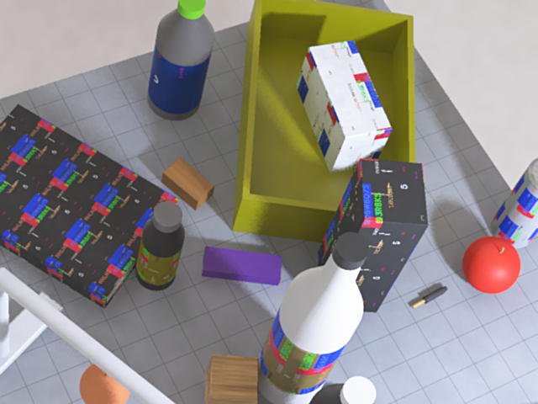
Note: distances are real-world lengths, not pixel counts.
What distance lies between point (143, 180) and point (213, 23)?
1.329m

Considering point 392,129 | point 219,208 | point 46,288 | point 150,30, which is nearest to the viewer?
point 46,288

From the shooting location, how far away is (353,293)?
3.655 feet

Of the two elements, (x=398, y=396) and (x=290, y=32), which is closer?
(x=398, y=396)

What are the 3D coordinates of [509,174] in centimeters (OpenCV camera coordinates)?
(52.1, -5.9, 258.0)

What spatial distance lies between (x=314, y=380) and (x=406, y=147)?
0.330 metres

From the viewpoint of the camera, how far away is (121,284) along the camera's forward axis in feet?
4.355

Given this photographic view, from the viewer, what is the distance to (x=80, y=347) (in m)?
1.075

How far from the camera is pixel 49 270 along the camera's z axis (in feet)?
4.294

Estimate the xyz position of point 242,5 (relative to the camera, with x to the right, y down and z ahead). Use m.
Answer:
(-0.060, -0.442, 2.685)

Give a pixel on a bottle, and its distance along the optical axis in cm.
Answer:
(160, 247), 124.8 cm

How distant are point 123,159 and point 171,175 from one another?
0.067 meters

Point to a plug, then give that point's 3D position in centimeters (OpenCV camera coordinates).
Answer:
(431, 296), at (18.8, 10.9, 138.1)

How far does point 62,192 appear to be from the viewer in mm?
1343

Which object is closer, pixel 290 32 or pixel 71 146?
pixel 71 146

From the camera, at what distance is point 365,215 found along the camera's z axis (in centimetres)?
118.3

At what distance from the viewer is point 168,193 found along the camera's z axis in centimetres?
136.7

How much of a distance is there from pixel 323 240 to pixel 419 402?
0.693ft

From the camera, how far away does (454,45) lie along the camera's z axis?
2.737 metres
